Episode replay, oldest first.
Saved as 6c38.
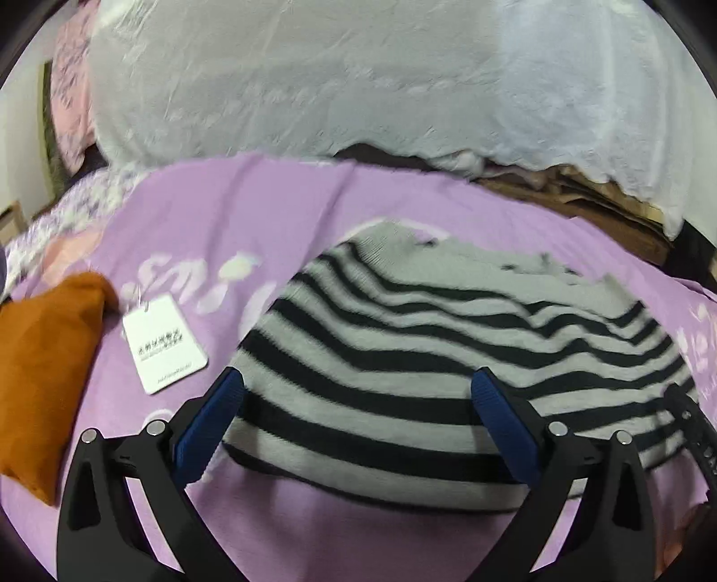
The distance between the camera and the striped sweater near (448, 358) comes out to 15 centimetres.
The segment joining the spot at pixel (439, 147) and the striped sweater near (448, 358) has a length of 48 centimetres.
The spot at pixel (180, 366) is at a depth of 14 centimetres.
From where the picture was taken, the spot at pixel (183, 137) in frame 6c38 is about 50 centimetres away.
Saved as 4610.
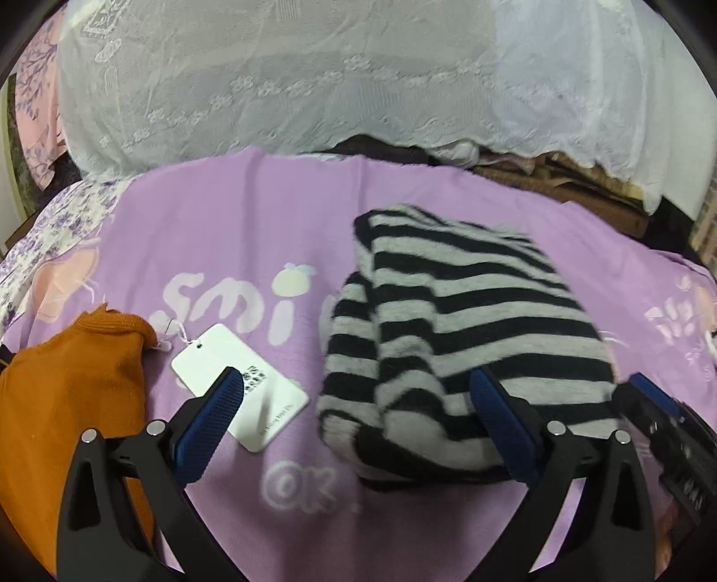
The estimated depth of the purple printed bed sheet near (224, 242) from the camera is 25 centimetres.
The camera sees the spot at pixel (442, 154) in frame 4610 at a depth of 50 centimetres.
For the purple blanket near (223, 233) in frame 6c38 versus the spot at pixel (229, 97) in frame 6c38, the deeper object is the spot at pixel (229, 97) in frame 6c38.
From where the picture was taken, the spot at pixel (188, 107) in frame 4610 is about 40 centimetres away.
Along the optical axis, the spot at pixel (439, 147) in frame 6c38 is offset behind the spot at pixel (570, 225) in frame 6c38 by 17 centimetres.
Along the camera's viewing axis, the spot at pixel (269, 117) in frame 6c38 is 48 centimetres out.
